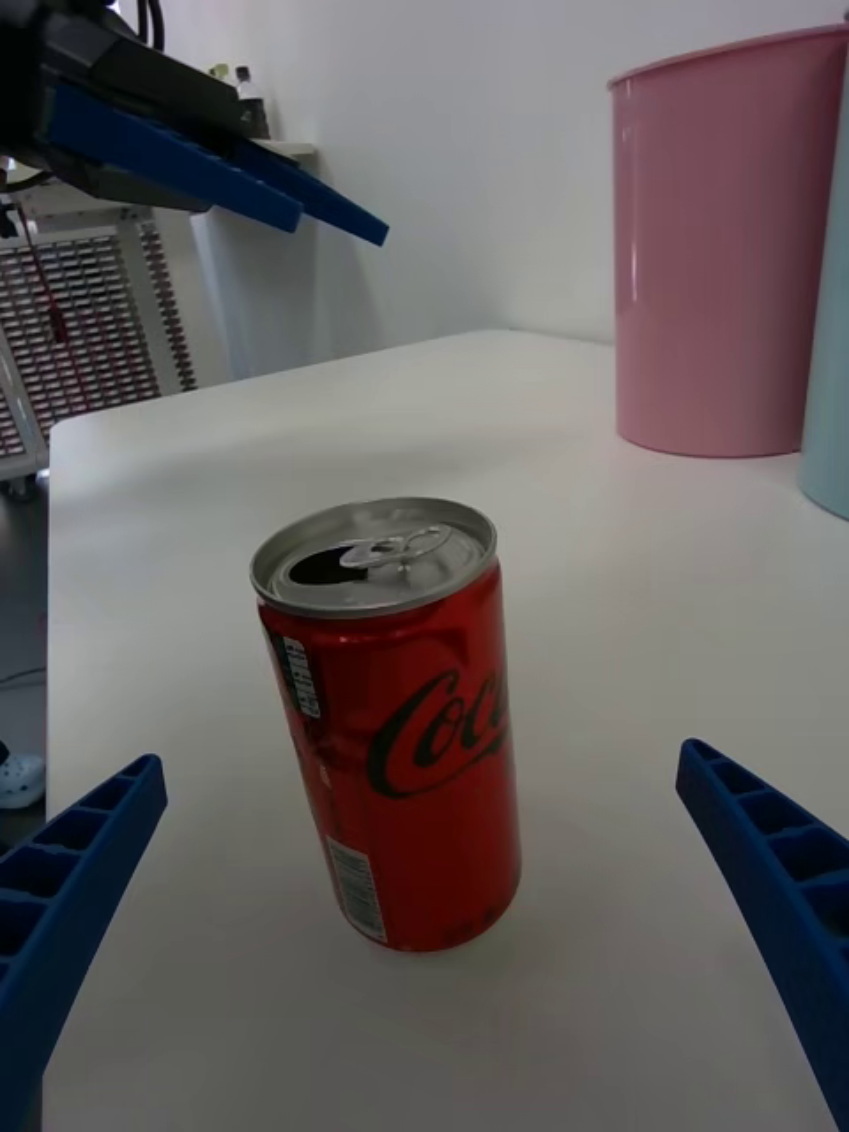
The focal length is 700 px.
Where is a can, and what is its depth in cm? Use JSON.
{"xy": [398, 718], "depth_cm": 13.4}
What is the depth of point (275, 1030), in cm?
15.7
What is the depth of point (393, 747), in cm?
13.7
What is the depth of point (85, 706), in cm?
28.0
